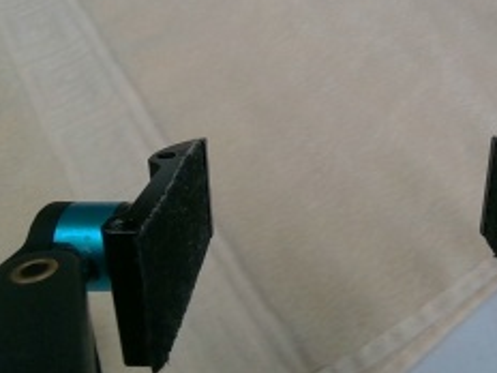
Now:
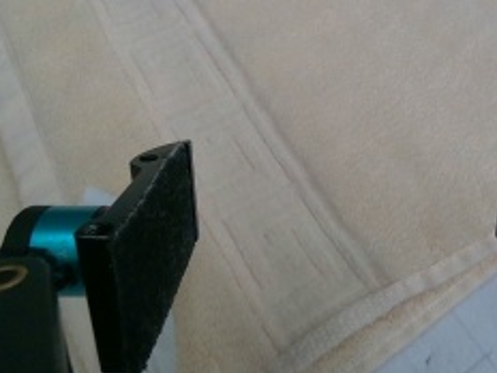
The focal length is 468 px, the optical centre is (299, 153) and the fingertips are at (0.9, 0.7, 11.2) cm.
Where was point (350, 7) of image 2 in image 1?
[283, 72]
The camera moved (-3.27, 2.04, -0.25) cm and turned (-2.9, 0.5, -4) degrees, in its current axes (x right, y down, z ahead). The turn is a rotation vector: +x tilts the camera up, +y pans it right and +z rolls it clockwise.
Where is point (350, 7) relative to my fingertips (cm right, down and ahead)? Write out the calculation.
Match in image 1: (283, 72)
Lens distortion: small
Corrected for the turn = (283, 72) rotated by (2.9, -0.5, 4) degrees = (285, 46)
Parallax in x = 285 - 350 = -65 px
Pixels from centre = 285 - 299 = -14 px
Depth = (focal length · move right - pixels from centre · move ahead) / parallax = (468 · (-3.27) - (-14) · (-0.25)) / (-65) = (-1530.36 - 3.5) / (-65) = -1533.86 / (-65) = 23.6 cm
Right of the camera = (x - centre x) · depth / focal length = (350 - 299) · 23.6 / 468 = 2.6 cm
Down from the camera = (y - centre y) · depth / focal length = (7 - 153) · 23.6 / 468 = -7.4 cm
Offset = (right, down, depth) - fingertips = (2.6, -7.4, 23.6) - (0.9, 0.7, 11.2) = (1.7, -8.1, 12.4) cm
Between the fingers? no
